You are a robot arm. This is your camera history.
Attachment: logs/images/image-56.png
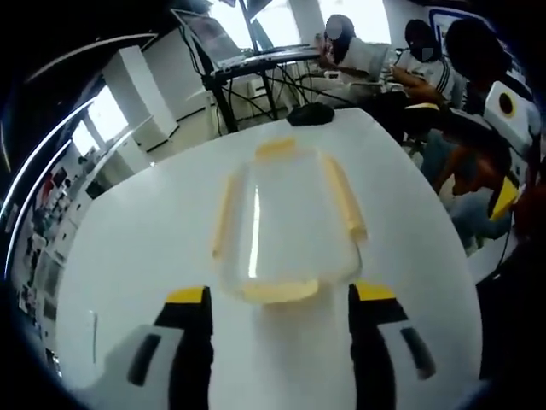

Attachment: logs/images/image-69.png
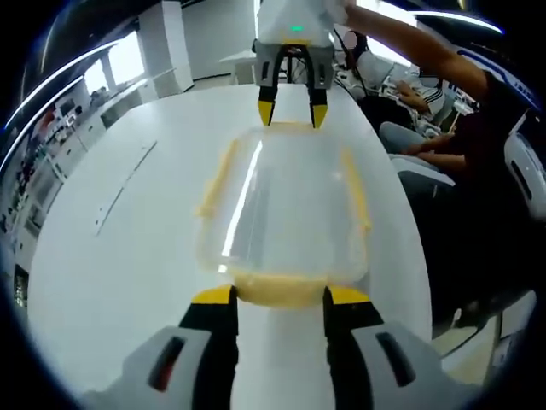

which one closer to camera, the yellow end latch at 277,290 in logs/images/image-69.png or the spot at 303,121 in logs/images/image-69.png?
the yellow end latch at 277,290 in logs/images/image-69.png
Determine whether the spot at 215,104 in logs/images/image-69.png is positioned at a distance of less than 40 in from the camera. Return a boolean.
true
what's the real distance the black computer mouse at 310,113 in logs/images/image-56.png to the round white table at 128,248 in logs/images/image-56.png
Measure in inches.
16.8 in
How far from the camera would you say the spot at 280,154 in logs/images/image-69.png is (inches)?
10.8 in
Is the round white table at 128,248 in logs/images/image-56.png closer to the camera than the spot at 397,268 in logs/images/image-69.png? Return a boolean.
false
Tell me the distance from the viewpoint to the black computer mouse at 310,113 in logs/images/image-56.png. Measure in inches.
12.2 in
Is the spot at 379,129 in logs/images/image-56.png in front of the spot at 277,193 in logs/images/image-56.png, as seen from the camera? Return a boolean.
false
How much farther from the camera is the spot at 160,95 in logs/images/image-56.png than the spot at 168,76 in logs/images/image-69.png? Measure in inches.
17.1 in
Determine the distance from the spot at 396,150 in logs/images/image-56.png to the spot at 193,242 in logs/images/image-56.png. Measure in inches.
12.4 in
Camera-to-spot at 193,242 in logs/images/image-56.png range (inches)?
8.2 in
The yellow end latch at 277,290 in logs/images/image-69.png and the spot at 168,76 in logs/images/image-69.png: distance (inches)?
152.5 in
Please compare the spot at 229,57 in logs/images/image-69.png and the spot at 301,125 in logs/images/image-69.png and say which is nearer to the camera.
the spot at 301,125 in logs/images/image-69.png
